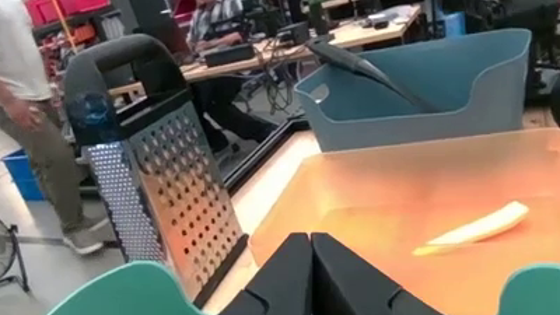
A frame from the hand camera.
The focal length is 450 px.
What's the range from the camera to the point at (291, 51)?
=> Roughly 2.21 meters.
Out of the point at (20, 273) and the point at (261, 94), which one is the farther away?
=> The point at (261, 94).
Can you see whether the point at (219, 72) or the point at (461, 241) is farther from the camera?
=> The point at (219, 72).
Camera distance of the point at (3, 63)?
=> Roughly 1.89 meters.
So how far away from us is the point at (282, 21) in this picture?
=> Roughly 2.84 meters.
